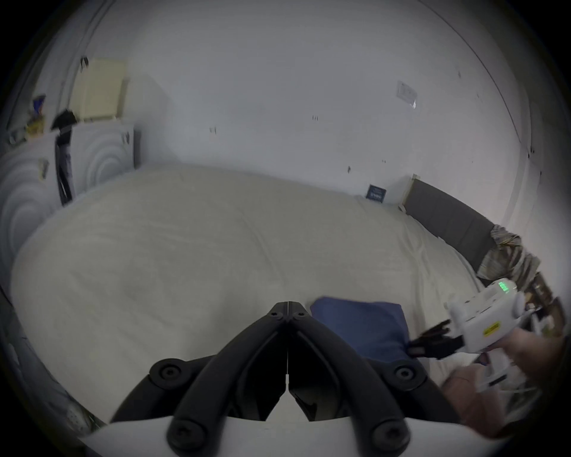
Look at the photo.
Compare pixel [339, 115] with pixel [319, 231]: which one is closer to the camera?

pixel [319, 231]

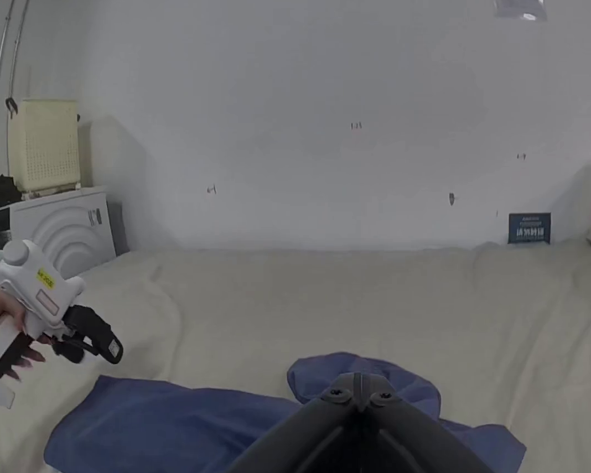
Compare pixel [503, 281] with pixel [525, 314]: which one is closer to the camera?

pixel [525, 314]

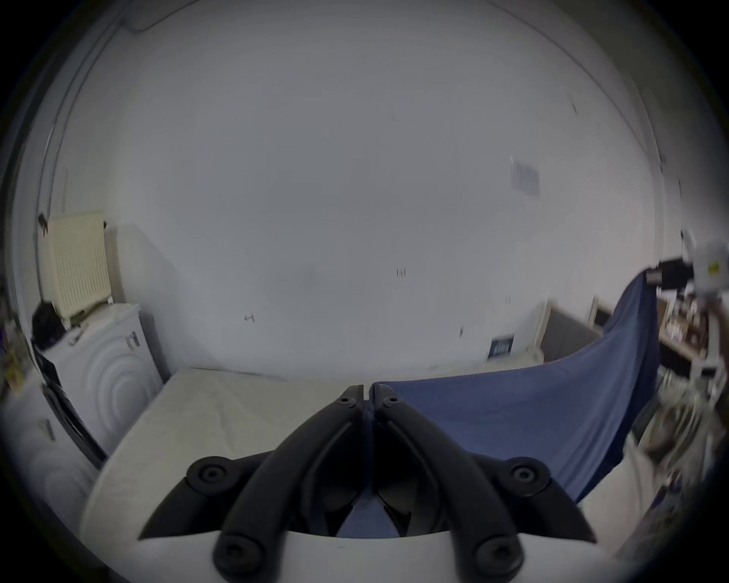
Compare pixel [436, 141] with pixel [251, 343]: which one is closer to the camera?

pixel [436, 141]

